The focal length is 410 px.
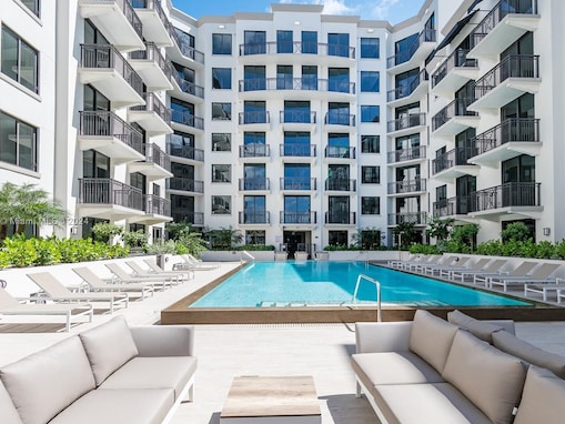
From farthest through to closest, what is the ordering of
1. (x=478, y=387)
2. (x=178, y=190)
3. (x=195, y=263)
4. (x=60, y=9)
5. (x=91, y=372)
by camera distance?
1. (x=178, y=190)
2. (x=195, y=263)
3. (x=60, y=9)
4. (x=91, y=372)
5. (x=478, y=387)

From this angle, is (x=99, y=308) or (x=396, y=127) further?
(x=396, y=127)

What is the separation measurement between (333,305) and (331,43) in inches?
1204

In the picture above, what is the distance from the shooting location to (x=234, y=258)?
30158mm

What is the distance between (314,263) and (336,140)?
11.5 meters

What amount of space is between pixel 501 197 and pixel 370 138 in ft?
59.1

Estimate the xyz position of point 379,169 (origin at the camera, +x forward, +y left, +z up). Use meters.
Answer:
(35.06, -8.28, 3.65)

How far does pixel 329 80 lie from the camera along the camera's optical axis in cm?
3416

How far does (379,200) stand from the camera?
34.9 m

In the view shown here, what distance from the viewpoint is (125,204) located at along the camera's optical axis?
721 inches

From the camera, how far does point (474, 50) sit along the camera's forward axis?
20.3m

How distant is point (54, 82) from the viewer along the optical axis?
15.9 metres

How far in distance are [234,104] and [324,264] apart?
15757 mm

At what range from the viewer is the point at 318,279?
59.9 ft

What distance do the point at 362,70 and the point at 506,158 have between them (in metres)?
18.9

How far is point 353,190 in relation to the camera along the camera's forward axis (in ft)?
111

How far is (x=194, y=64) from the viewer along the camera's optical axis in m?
33.9

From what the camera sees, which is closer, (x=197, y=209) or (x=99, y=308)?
(x=99, y=308)

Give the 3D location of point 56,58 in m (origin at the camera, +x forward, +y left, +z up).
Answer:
(16.04, 8.45, 5.75)

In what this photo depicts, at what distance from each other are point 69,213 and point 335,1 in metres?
30.6

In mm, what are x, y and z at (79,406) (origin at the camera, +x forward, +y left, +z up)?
(3046, 1473, -1417)

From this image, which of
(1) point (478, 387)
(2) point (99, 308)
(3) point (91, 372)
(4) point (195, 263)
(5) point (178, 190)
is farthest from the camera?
(5) point (178, 190)
